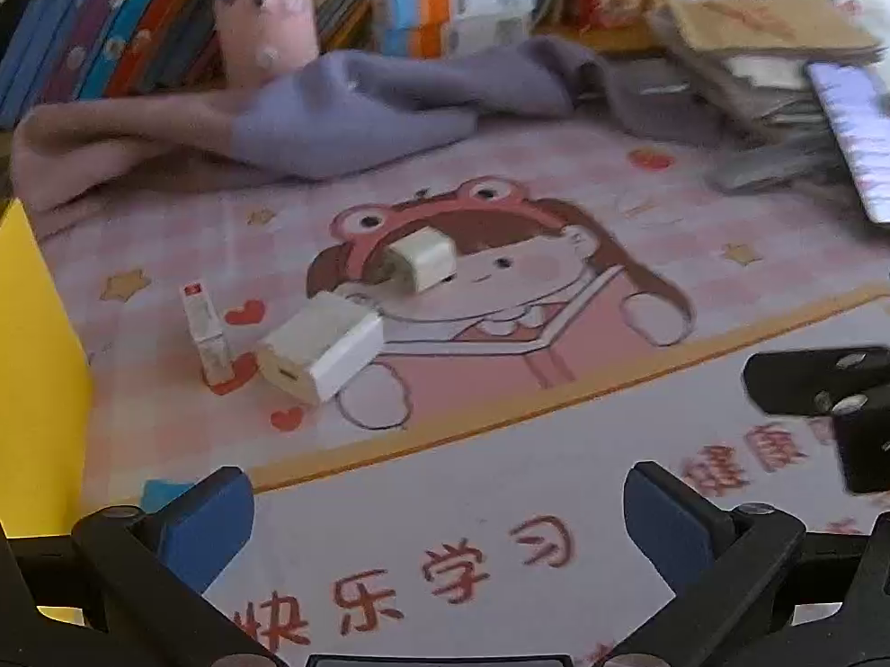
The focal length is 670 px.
> If the gripper ignored the item closer to the image's bottom edge, which of the small white cube near (423,256) or the white charger near (320,358) would it pick?
The small white cube.
> What sign is the small white-and-red box near (203,331)'s horizontal offset from centre if leftward counts as positive, positive or negative?
Positive.
> When the small white-and-red box near (203,331) is dragged toward the photo's centre, which side of it leads, right or left?
Right.
